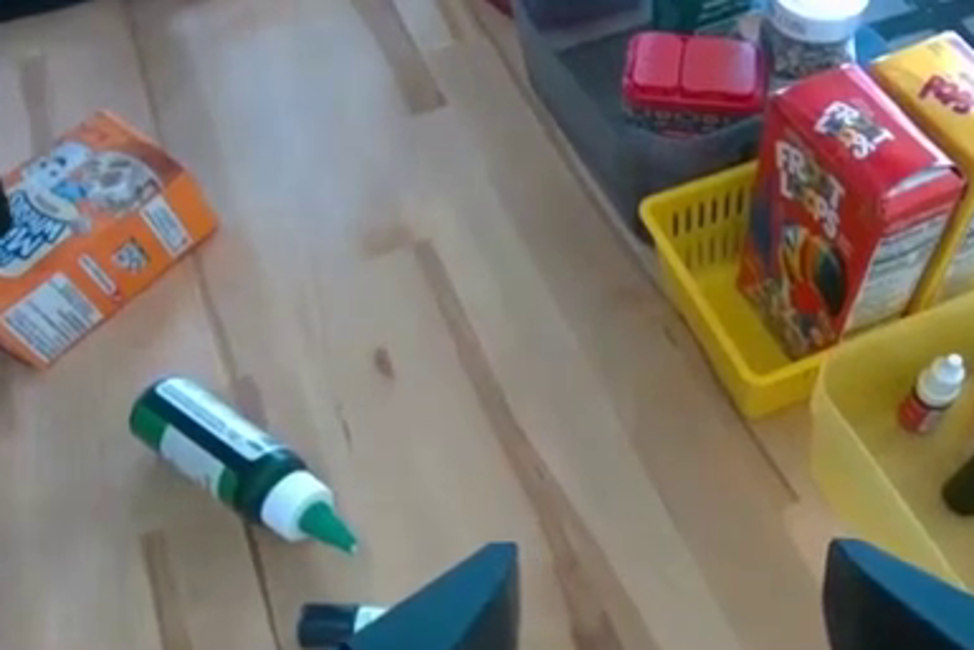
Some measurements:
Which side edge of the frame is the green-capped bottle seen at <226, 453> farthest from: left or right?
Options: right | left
right
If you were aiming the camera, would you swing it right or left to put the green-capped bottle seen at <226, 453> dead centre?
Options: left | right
left
